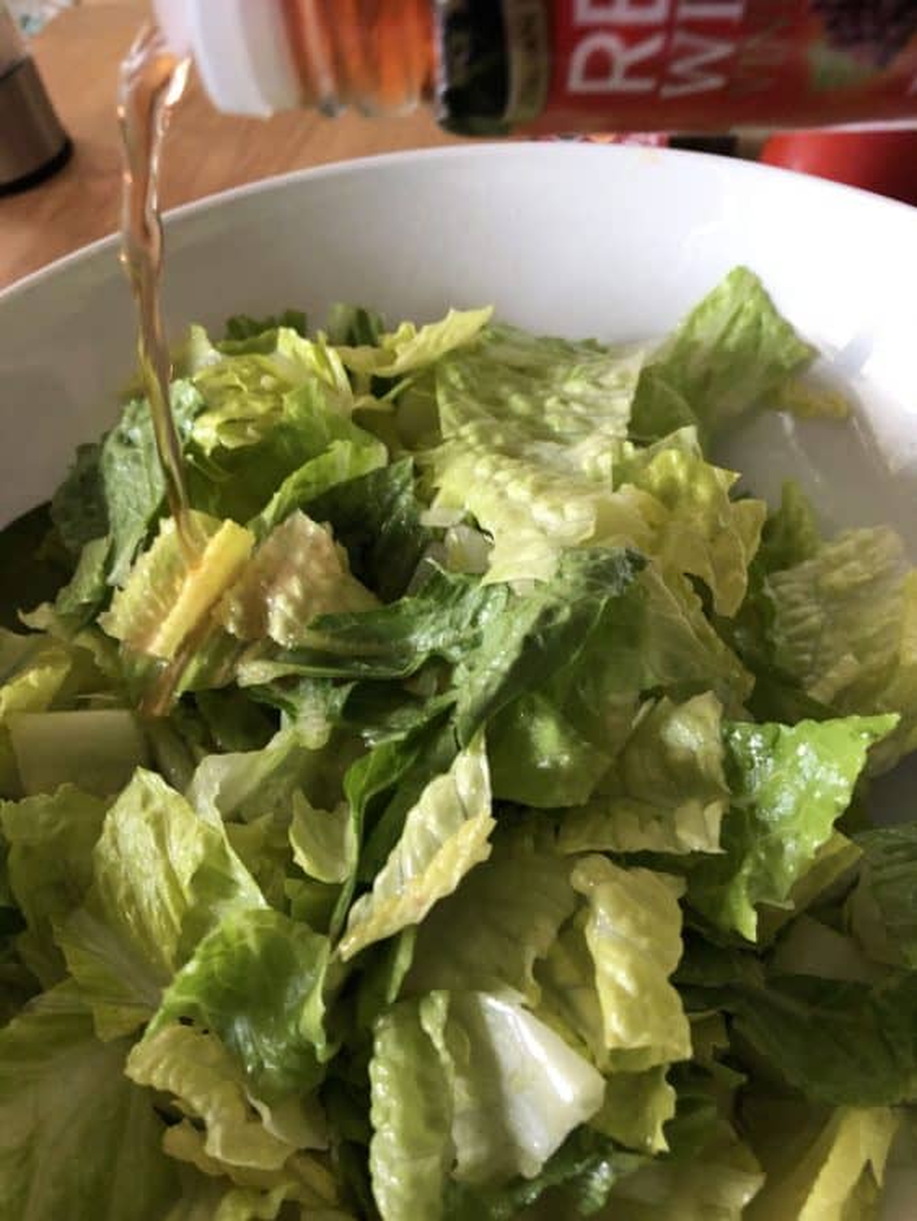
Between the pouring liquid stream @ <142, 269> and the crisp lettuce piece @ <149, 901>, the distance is 0.15 meters.
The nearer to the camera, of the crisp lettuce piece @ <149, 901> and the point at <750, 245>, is the crisp lettuce piece @ <149, 901>.
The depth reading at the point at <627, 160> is 0.57 meters.
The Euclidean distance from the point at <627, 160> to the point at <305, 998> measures 0.28 meters.
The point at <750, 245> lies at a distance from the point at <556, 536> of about 0.15 meters.
